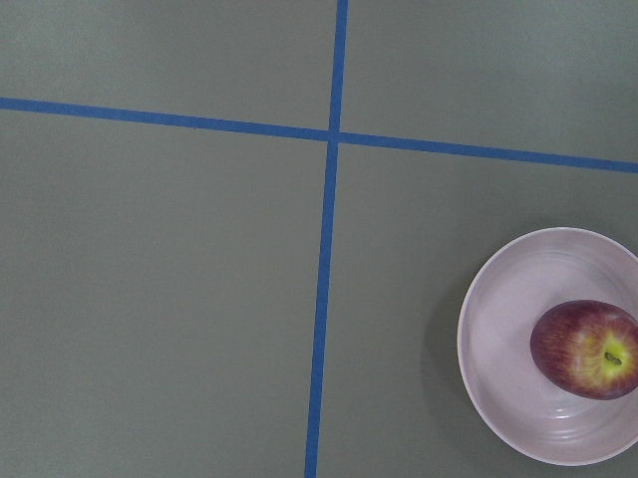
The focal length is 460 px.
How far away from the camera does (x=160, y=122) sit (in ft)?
1.346

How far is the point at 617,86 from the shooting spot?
0.452 meters

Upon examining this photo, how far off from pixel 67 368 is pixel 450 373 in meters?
0.327

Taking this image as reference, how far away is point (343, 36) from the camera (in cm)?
43.3

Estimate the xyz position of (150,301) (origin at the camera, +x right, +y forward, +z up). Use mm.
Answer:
(-144, 395, -52)

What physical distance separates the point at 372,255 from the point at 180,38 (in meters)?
0.262

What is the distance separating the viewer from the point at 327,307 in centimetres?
40.7

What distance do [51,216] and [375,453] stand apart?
1.130 ft

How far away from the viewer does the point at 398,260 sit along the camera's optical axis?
417mm

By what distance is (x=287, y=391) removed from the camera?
15.64 inches

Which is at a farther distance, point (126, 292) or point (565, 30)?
point (565, 30)

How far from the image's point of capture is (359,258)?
414 millimetres

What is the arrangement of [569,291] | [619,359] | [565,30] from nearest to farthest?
[619,359] → [569,291] → [565,30]

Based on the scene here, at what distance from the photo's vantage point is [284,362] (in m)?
0.399

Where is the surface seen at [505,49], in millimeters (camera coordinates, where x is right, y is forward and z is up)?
(180, 446, 185)

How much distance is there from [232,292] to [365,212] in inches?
5.41

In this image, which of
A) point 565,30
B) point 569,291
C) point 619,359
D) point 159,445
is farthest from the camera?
point 565,30

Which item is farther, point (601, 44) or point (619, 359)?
point (601, 44)

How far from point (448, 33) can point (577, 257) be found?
0.796ft

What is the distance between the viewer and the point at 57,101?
405 mm

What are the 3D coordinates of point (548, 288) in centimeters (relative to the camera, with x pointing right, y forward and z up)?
(20.9, 42.1, -4.3)

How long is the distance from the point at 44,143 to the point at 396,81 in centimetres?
31.9
